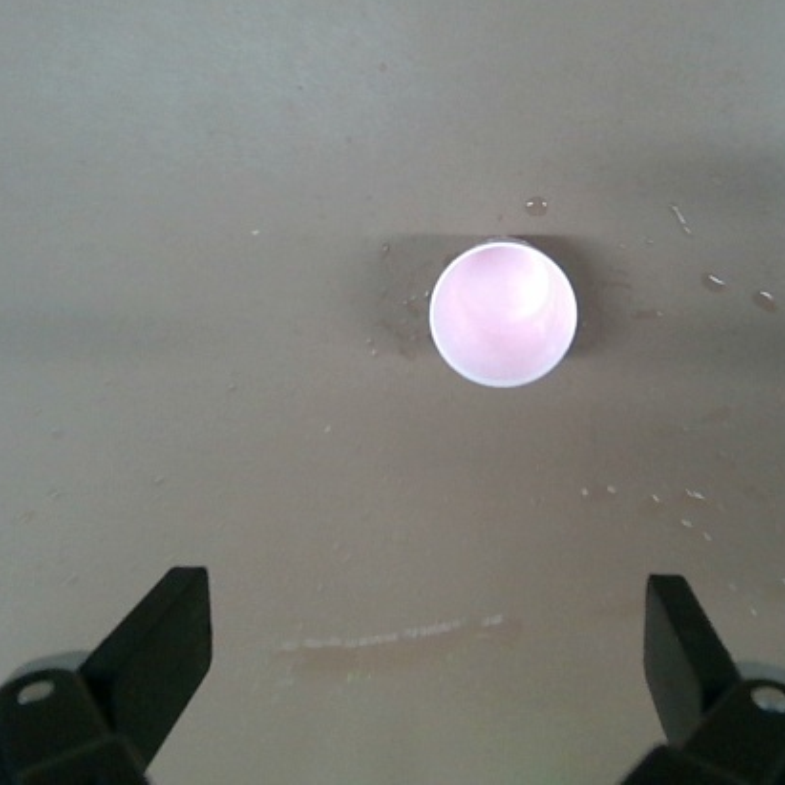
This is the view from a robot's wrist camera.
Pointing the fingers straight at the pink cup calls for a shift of 0.02 meters right and 0.05 meters up.
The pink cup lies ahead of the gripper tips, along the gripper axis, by 0.28 meters.
